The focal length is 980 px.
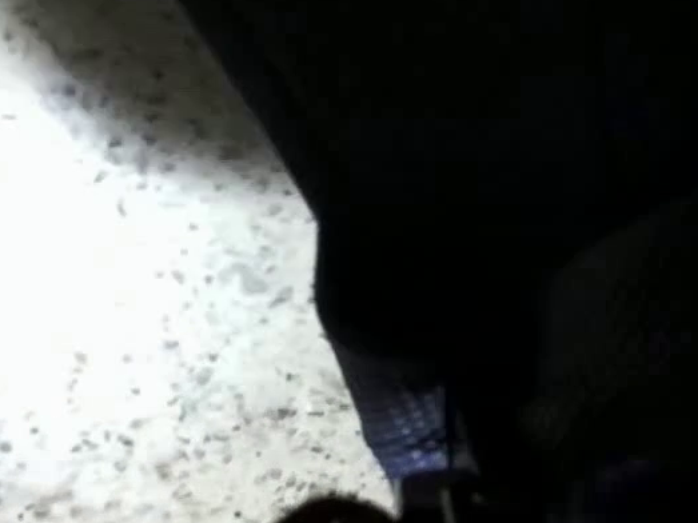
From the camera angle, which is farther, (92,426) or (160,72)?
(92,426)

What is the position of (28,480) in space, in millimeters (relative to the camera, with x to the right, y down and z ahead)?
(-79, 54, 239)

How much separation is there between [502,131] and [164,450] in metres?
0.131

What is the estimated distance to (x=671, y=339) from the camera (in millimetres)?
144

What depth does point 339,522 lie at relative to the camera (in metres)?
0.119

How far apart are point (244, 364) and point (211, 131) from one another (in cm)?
5.8

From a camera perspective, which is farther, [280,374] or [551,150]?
[280,374]

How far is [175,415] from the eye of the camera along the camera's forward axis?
24.0 centimetres

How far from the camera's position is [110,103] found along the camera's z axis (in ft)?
0.686

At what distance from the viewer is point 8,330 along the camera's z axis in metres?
0.223

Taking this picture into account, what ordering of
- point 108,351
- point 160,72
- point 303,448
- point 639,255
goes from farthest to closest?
point 303,448 → point 108,351 → point 160,72 → point 639,255

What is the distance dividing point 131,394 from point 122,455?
0.058 feet

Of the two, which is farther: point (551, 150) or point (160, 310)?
point (160, 310)

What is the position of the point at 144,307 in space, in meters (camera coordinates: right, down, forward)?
(-0.047, 0.011, 0.227)

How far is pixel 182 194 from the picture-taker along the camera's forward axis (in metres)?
0.219

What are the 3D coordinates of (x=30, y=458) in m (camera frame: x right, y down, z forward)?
(-0.078, 0.048, 0.236)

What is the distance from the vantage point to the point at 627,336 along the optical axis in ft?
0.477

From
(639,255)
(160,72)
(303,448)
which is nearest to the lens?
(639,255)

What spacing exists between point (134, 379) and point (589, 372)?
0.124 m

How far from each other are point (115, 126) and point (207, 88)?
2.1 cm

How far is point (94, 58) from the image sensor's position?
205 millimetres

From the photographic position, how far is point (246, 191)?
222 mm

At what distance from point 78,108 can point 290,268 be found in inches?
2.31
